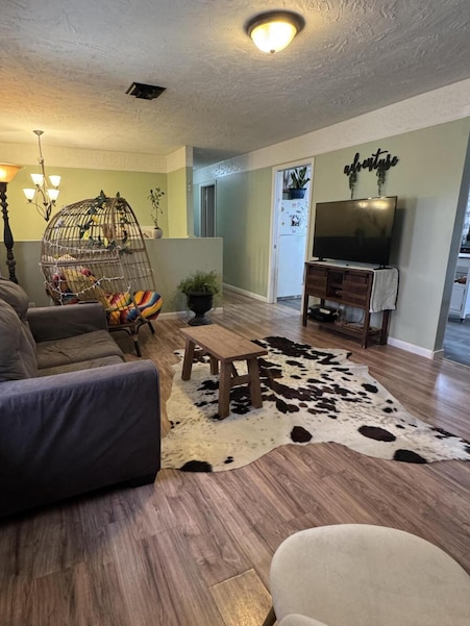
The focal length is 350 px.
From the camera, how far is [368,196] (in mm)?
4214

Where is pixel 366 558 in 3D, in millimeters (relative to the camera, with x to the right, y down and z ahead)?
(337, 646, 955)

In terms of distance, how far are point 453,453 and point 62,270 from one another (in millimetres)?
3525

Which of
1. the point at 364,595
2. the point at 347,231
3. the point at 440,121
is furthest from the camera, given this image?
the point at 347,231

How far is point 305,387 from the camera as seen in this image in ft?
9.38

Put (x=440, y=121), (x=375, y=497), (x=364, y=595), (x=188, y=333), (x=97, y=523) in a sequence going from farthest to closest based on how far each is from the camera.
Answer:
(x=440, y=121)
(x=188, y=333)
(x=375, y=497)
(x=97, y=523)
(x=364, y=595)

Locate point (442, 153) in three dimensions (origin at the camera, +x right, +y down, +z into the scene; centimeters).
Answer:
(187, -145, 346)

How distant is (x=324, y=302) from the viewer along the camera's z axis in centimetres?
483

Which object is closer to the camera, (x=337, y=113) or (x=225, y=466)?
(x=225, y=466)

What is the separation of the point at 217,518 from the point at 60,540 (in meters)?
0.68

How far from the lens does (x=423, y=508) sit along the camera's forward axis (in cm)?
174

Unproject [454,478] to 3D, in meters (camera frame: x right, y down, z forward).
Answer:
(1.13, 0.87, 1.96)

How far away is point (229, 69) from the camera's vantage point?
275cm

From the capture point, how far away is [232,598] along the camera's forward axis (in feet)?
4.11

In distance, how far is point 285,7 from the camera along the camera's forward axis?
204cm

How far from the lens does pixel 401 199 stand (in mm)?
3862

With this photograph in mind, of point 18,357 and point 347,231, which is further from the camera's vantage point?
point 347,231

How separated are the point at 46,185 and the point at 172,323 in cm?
274

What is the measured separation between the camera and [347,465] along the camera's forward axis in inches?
79.0

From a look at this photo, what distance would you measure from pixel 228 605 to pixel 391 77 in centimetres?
374

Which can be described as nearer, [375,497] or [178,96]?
[375,497]

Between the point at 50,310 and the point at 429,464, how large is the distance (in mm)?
2722

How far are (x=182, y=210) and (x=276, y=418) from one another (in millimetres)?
4367
